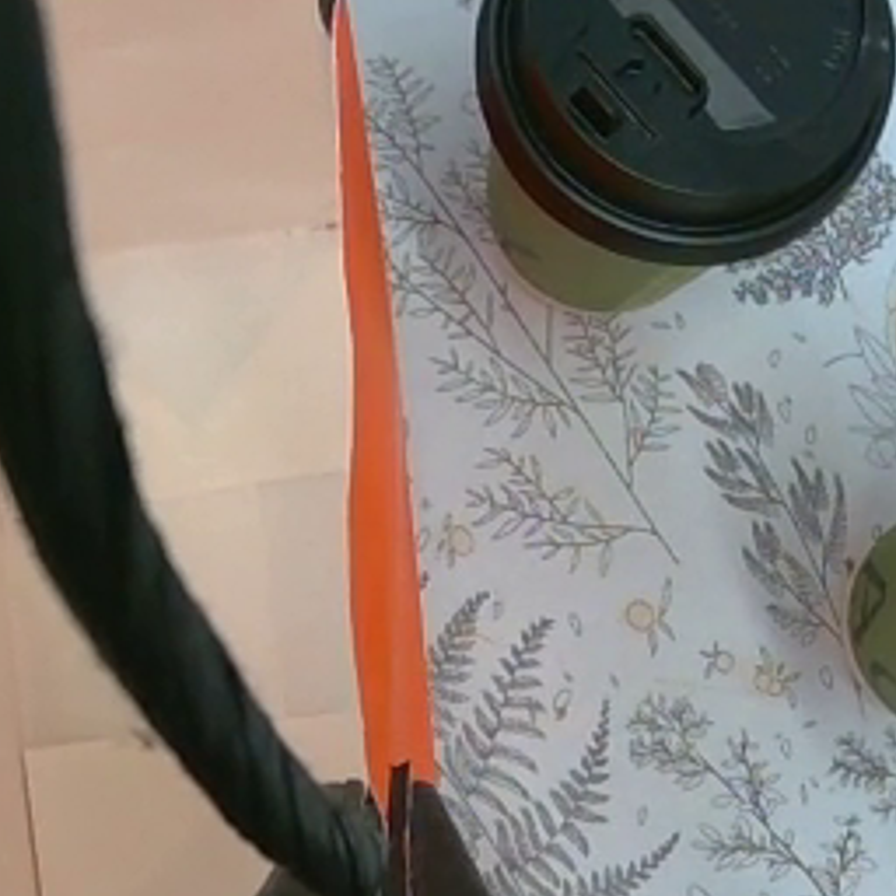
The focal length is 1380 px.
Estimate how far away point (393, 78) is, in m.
0.398
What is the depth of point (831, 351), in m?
0.402
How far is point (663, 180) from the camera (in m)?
0.278
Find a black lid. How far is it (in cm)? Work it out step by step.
Pixel: (684, 22)
Edges: (477, 50), (894, 50)
Size in the image = 894 - 477 = 417 px
True size: about 8.7 cm
Distance = focal length * true size / size in the image = 1380 * 8.7 / 417 = 28.8 cm
